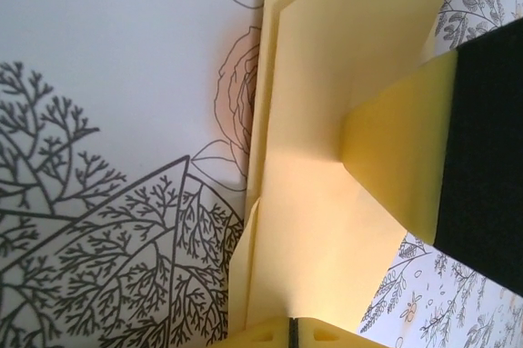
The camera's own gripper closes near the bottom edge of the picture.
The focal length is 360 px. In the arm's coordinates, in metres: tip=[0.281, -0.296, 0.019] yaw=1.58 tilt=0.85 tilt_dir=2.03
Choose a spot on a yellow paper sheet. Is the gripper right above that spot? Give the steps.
Yellow paper sheet: pixel (312, 222)
Spot straight below the gripper: (280, 327)
Error right in the image: about 0.008 m
Error up in the image: about 0.029 m
Image right, in the arm's axes = (cos(yaw), sin(yaw)) = (cos(1.58), sin(1.58)) = (-0.009, 1.000)
Image up, in the arm's axes = (-sin(yaw), cos(yaw)) = (-1.000, -0.009)
Move = error right * image right + error up * image up = 0.008 * (-0.009, 1.000) + 0.029 * (-1.000, -0.009) = (-0.029, 0.008) m
Goal = tip + move = (0.281, -0.296) + (-0.029, 0.008) = (0.252, -0.288) m
Length of the move = sqrt((-0.029)^2 + 0.008^2) = 0.030 m
Lined up (within 0.02 m)? 0.030 >= 0.02, so no
